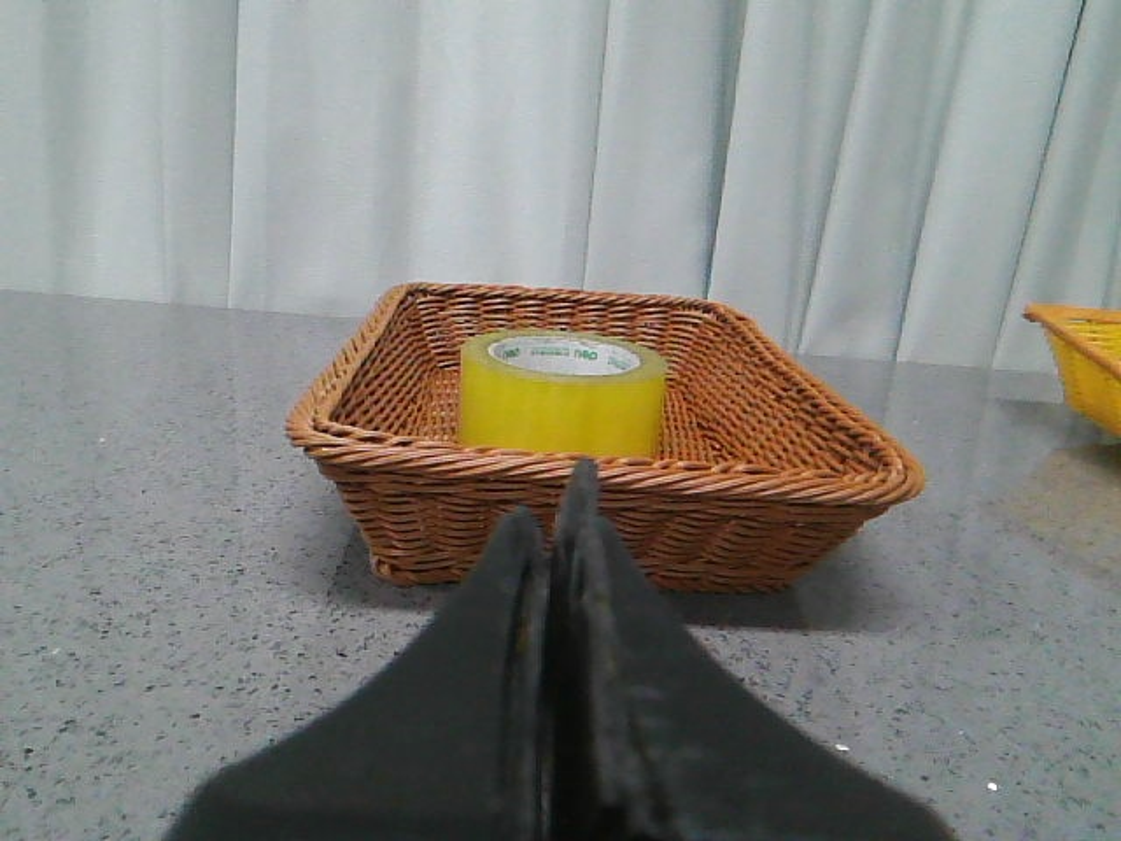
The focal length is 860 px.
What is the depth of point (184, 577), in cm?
33.4
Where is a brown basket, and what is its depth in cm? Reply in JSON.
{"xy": [768, 473], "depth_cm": 31.1}
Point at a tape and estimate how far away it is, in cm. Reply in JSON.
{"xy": [538, 389], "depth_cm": 40.9}
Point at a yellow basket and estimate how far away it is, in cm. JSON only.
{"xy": [1083, 337], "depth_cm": 59.4}
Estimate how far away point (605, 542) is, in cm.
10.4
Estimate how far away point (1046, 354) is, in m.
0.834
